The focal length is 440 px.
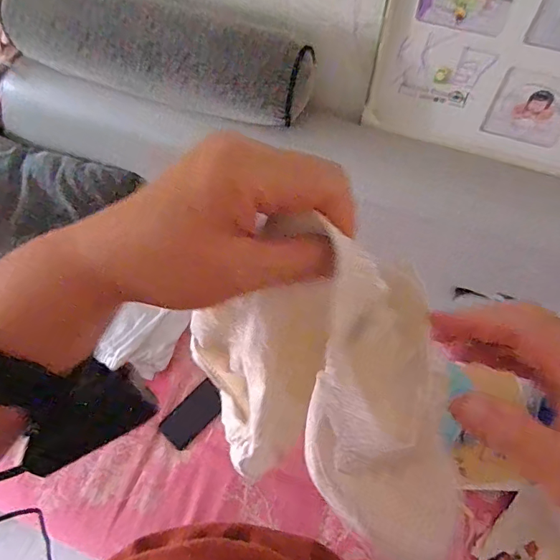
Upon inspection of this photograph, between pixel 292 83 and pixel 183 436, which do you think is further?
pixel 183 436

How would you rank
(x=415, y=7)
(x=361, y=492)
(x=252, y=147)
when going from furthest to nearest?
(x=415, y=7), (x=361, y=492), (x=252, y=147)

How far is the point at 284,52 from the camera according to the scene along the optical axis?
78.7cm

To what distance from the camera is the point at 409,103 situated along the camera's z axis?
860 mm

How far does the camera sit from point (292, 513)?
0.804 m

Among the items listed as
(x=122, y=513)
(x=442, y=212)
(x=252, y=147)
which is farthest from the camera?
(x=442, y=212)

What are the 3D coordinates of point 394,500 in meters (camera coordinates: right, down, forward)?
(0.070, 0.137, 0.268)

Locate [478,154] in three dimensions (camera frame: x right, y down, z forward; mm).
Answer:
(391, -243, 909)

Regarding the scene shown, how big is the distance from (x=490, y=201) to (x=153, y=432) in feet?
2.759

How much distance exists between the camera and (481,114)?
2.733ft

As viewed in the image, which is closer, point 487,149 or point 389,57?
point 389,57

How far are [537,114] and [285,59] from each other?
443 millimetres

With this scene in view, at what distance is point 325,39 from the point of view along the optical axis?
822 mm

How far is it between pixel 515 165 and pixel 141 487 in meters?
0.959

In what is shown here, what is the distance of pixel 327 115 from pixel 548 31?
366 millimetres

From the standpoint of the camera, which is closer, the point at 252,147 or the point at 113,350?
the point at 252,147

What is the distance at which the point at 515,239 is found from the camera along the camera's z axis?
93.6 centimetres

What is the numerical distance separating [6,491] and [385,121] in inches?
39.74

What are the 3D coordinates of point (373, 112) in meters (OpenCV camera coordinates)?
(0.181, -0.320, 0.895)

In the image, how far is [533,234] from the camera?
36.08 inches

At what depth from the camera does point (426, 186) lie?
3.181 feet

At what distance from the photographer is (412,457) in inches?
10.54

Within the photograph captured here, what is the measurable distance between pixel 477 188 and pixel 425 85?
0.806ft
